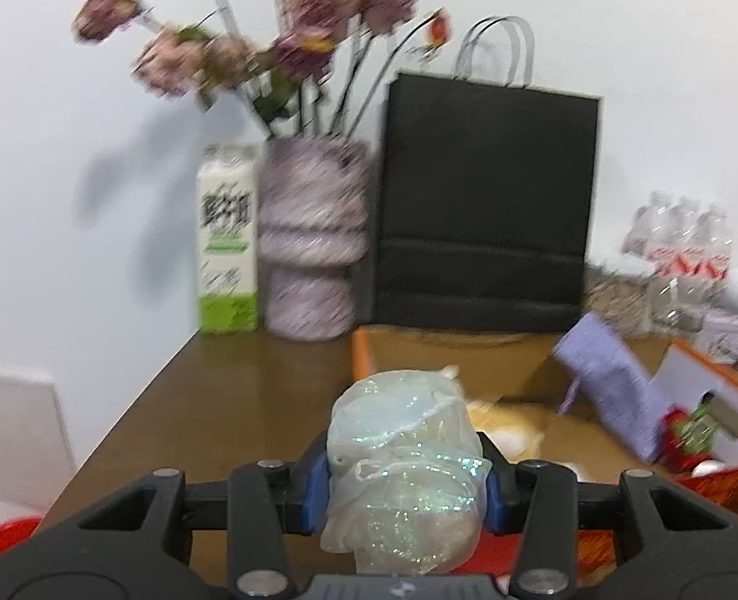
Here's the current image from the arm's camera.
Question: 100 cm: is the surface at 42,242 farther than that from the camera?
Answer: No

Question: Tell me the distance between the camera and the surface at 596,87. Give it in centimetres.
Answer: 60 cm

Question: Pick the nearer of the surface at 543,303 and the surface at 511,490.
Answer: The surface at 511,490

